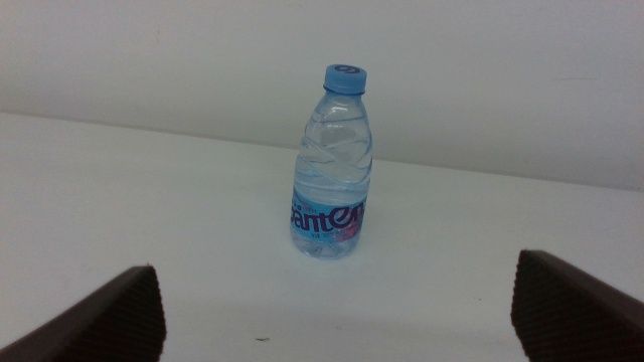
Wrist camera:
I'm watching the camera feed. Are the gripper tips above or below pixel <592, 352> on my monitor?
above

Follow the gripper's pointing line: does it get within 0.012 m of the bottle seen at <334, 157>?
no

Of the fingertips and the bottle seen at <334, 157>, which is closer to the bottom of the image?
the fingertips

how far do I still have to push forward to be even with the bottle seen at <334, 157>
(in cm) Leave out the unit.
22.9

